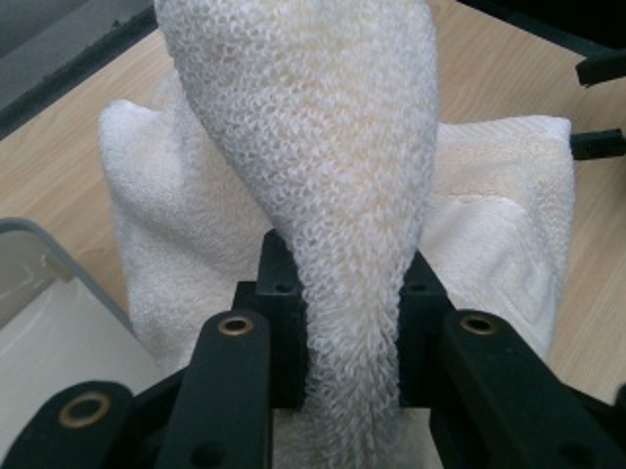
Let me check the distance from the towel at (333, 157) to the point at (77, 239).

37cm

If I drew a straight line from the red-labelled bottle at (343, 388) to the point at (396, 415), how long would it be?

no red-labelled bottle in view

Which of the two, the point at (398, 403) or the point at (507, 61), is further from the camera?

the point at (507, 61)

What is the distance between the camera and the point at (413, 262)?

9cm

